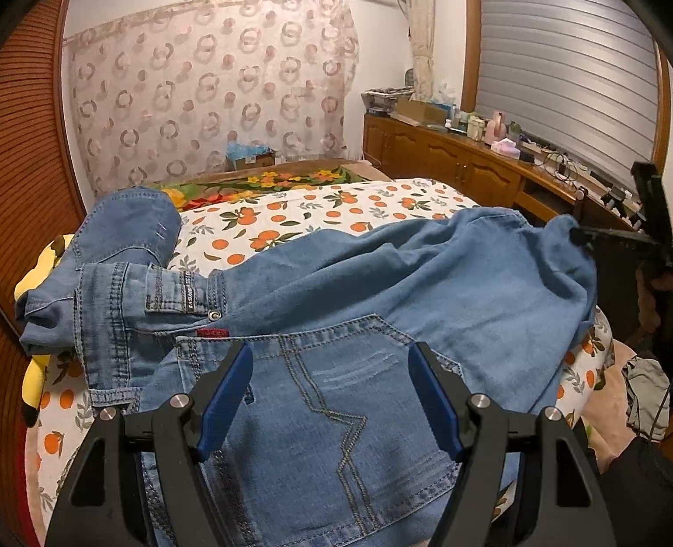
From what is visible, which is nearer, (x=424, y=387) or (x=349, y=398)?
(x=424, y=387)

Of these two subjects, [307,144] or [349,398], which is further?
[307,144]

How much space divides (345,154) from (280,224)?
2.160m

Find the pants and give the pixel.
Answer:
(380, 285)

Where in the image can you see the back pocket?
(328, 407)

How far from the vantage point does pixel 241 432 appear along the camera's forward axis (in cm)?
12.4

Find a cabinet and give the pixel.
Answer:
(446, 158)

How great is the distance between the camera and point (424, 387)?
0.304 ft

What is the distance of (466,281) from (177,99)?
6.956ft

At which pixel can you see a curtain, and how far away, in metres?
[205,96], 1.486 metres

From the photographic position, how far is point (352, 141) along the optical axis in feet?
7.290

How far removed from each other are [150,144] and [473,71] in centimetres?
244.7

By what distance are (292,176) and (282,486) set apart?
1.359m

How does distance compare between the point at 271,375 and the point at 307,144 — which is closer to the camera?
the point at 271,375

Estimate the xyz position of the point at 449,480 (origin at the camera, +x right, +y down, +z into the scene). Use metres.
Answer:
(0.061, 0.108, 0.102)

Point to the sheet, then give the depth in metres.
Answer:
[293,223], 0.354 metres

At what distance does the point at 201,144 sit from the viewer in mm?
1680

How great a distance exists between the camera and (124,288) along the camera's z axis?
5.77 inches

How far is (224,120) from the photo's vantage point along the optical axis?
1665 millimetres

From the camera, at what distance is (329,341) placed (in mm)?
184

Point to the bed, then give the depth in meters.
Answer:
(319, 205), 0.397 meters

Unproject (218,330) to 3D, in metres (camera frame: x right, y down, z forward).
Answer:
(-0.080, 0.038, 0.167)

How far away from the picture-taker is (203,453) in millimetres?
54
